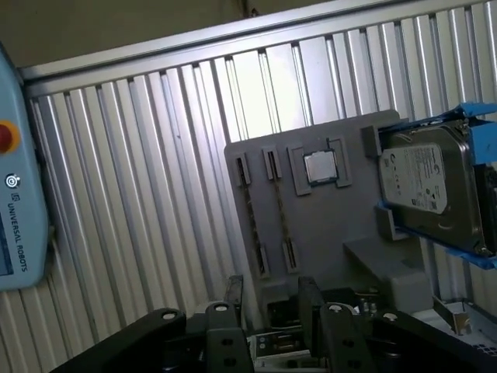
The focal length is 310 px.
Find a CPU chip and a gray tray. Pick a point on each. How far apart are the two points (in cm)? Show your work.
CPU chip: at (321, 168), depth ~ 34.4 cm
Gray tray: at (327, 225), depth ~ 36.1 cm
Offset across the image ~ 6.7 cm
Depth offset = 36.1 - 34.4 = 1.7 cm
Distance = sqrt(offset across the image**2 + depth offset**2) = sqrt(6.7**2 + 1.7**2) = 6.9 cm
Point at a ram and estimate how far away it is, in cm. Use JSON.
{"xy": [251, 213], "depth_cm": 36.1}
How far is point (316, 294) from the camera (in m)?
0.124
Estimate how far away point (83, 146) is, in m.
0.369
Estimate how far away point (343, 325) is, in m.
0.094
